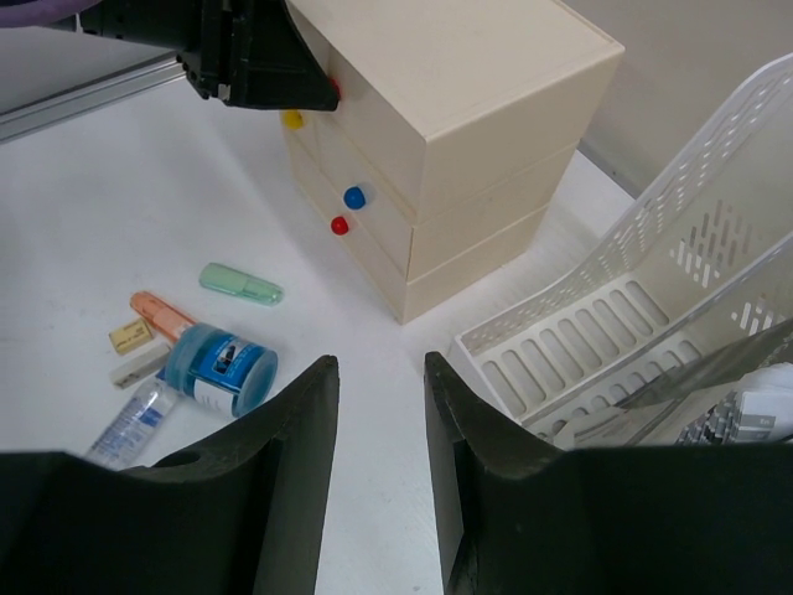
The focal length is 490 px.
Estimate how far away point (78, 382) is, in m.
0.44
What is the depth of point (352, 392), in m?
0.45
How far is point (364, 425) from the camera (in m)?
0.44
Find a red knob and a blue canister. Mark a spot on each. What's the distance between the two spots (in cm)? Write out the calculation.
Red knob: pixel (340, 226), depth ≈ 48.7 cm
Blue canister: pixel (227, 372), depth ≈ 39.2 cm
Gap in the image plane ≈ 15.4 cm
Depth gap = 48.7 - 39.2 = 9.5 cm
Straight-line distance = sqrt(gap in the image plane^2 + depth gap^2) = sqrt(15.4^2 + 9.5^2) = 18.1 cm
